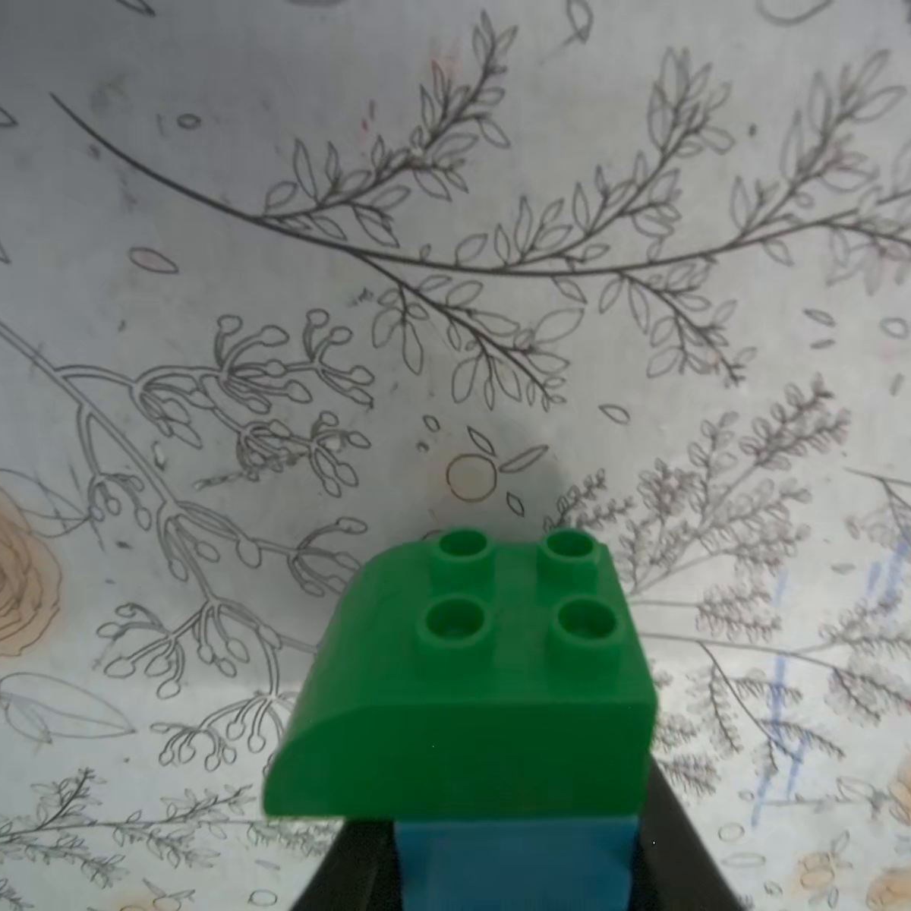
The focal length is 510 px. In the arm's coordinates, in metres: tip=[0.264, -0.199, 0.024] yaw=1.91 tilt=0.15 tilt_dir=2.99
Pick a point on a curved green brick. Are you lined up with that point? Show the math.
Curved green brick: pixel (463, 677)
Spot straight below the gripper: (503, 686)
Gap right in the picture ≈ -0.006 m
Gap up in the picture ≈ 0.036 m
Picture right, in the arm's axes = (cos(yaw), sin(yaw)) = (cos(1.91), sin(1.91)) = (-0.333, 0.943)
Picture up, in the arm's axes = (-sin(yaw), cos(yaw)) = (-0.943, -0.333)
Move = gap right · picture right + gap up · picture up = -0.006 · (-0.333, 0.943) + 0.036 · (-0.943, -0.333) = (-0.032, -0.018) m
Target = tip + move = (0.264, -0.199) + (-0.032, -0.018) = (0.232, -0.217) m
Distance to move = √((-0.032)² + (-0.018)²) = 0.037 m
Lined up (within 0.02 m)? 0.037 ≥ 0.02, so no
